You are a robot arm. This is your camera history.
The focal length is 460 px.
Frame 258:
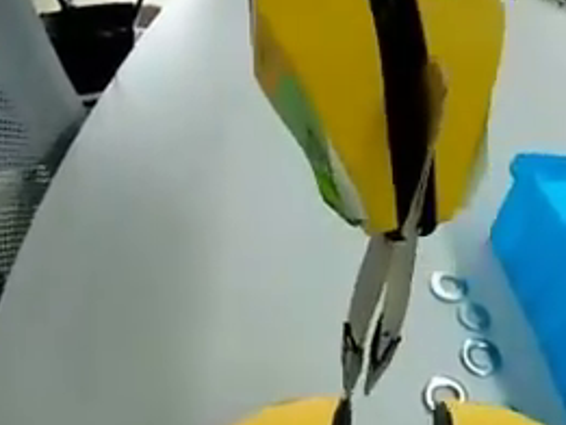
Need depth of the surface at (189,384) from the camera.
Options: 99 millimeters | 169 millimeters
169 millimeters
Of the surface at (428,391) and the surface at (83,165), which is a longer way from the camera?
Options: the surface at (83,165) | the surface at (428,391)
the surface at (83,165)
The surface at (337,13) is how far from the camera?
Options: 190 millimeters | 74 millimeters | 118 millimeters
74 millimeters
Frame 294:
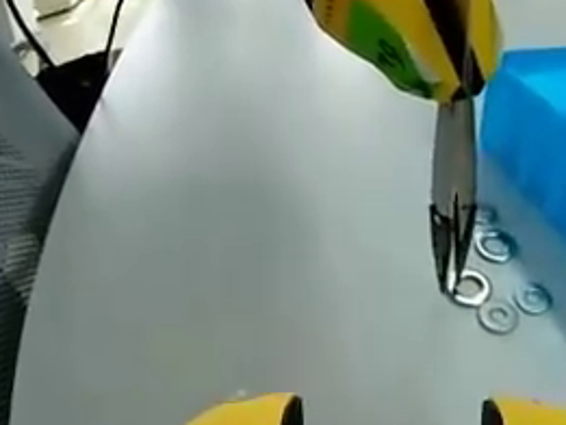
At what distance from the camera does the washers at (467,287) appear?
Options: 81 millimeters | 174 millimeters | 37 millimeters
174 millimeters
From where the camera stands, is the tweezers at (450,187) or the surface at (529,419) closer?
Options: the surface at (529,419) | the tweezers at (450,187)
the surface at (529,419)
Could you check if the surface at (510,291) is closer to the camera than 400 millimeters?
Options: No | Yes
Yes
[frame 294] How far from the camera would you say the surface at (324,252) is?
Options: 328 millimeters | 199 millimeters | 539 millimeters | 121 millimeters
199 millimeters
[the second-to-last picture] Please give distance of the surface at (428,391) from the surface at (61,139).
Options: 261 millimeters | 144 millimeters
261 millimeters
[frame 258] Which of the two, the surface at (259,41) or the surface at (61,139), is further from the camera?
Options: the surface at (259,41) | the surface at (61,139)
the surface at (61,139)
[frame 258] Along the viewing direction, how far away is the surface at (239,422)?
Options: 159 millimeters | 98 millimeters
159 millimeters
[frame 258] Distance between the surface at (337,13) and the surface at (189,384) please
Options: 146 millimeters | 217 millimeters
146 millimeters
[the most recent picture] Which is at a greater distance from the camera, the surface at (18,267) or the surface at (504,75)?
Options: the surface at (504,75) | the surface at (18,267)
the surface at (18,267)
